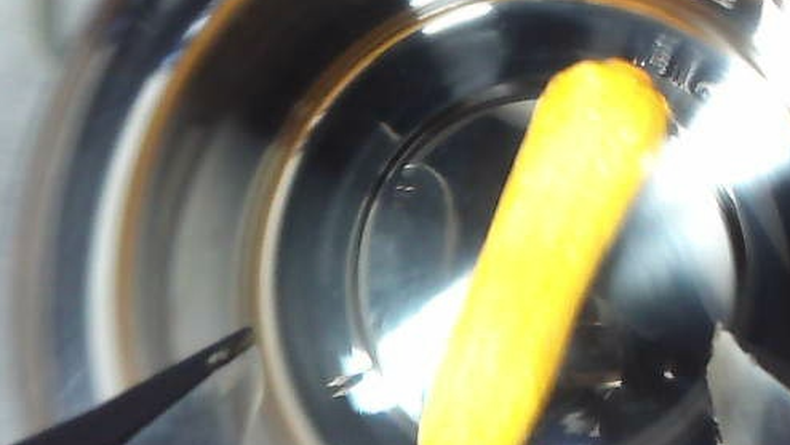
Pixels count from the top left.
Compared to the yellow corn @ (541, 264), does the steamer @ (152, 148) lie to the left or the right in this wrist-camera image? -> Left.
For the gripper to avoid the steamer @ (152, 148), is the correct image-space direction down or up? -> Down.
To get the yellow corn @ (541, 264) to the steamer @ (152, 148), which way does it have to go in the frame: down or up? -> Up.
